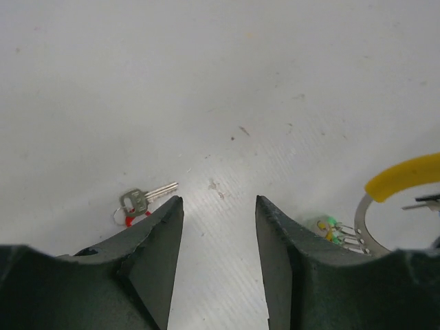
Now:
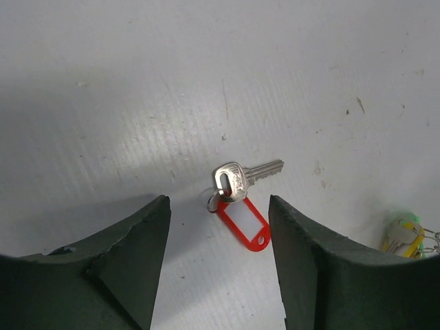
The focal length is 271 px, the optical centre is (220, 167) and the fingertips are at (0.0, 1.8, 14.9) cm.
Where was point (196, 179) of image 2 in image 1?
[107, 204]
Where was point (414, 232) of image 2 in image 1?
[325, 230]
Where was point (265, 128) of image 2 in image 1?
[158, 161]
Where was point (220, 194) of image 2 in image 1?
[127, 212]
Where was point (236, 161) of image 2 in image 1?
[137, 187]
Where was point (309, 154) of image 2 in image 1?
[202, 174]
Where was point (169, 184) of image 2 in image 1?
[87, 210]
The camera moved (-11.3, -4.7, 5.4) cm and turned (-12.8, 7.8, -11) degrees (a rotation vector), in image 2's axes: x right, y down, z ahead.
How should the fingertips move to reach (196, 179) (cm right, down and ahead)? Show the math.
In image 1: (107, 204)
Lens distortion: small
Corrected for the turn = (107, 204) rotated by (12.8, -7.8, 11) degrees = (61, 116)
Parallax in x = 61 - 196 = -135 px
Pixels from centre = 61 - 220 = -159 px
Depth = (focal length * move right - pixels from centre * move ahead) / parallax = (271 * (-11.3) - (-159) * 5.4) / (-135) = (-3062.3 - (-858.6)) / (-135) = -2203.7 / (-135) = 16.3 cm
Right of the camera = (x - centre x) * depth / focal length = (196 - 220) * 16.3 / 271 = -1.4 cm
Down from the camera = (y - centre y) * depth / focal length = (179 - 167) * 16.3 / 271 = 0.7 cm
Offset = (right, down, depth) - fingertips = (-1.4, 0.7, 16.3) - (0.0, 1.8, 14.9) = (-1.4, -1.1, 1.4) cm
Is that point where the fingertips would close? no
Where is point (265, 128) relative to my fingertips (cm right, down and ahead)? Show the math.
In image 1: (158, 161)
Lens distortion: small
Corrected for the turn = (158, 161) rotated by (12.8, -7.8, 11) degrees = (123, 81)
Parallax in x = 123 - 265 = -142 px
Pixels from centre = 123 - 220 = -97 px
Depth = (focal length * move right - pixels from centre * move ahead) / parallax = (271 * (-11.3) - (-97) * 5.4) / (-142) = (-3062.3 - (-523.8)) / (-142) = -2538.5 / (-142) = 17.9 cm
Right of the camera = (x - centre x) * depth / focal length = (265 - 220) * 17.9 / 271 = 3.0 cm
Down from the camera = (y - centre y) * depth / focal length = (128 - 167) * 17.9 / 271 = -2.6 cm
Offset = (right, down, depth) - fingertips = (3.0, -2.6, 17.9) - (0.0, 1.8, 14.9) = (3.0, -4.4, 3.0) cm
Is that point where the fingertips would close? no
